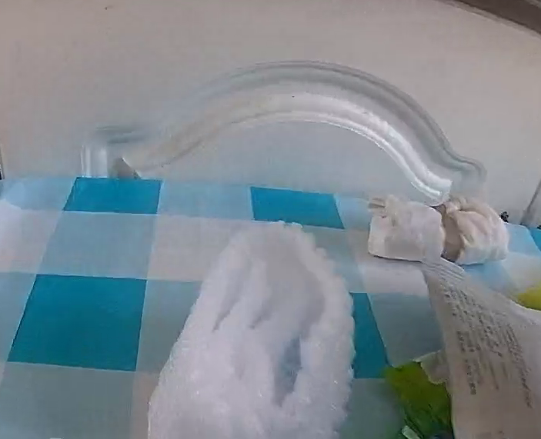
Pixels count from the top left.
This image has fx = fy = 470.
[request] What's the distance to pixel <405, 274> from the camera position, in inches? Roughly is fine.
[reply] 10 inches.
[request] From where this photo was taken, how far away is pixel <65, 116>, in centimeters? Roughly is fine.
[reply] 27 centimeters.
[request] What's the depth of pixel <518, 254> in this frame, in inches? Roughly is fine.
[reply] 12 inches.
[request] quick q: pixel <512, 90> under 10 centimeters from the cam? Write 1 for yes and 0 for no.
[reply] 0
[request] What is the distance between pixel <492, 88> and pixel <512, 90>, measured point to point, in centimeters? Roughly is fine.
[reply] 2 centimeters.
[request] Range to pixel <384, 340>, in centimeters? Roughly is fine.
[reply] 22 centimeters.
